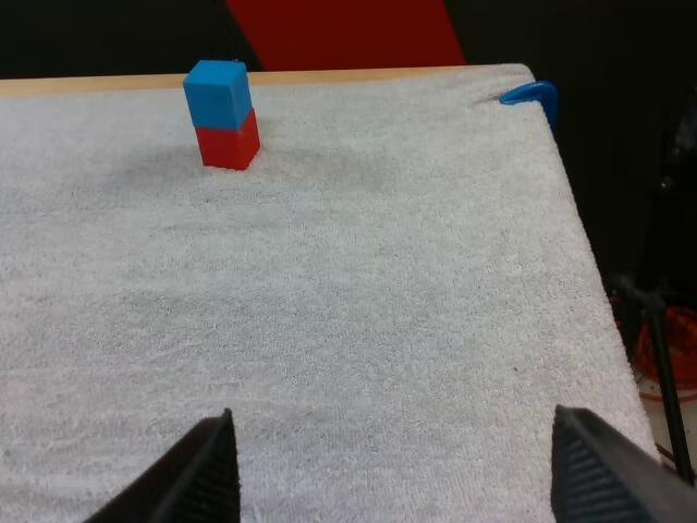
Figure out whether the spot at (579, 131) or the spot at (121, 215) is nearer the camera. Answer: spot at (121, 215)
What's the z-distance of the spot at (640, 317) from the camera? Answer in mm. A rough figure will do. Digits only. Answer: 1055
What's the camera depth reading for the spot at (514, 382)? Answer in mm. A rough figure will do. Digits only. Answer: 395
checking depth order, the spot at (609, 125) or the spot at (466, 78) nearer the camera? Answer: spot at (466, 78)
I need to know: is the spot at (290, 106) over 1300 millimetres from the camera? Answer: Nope
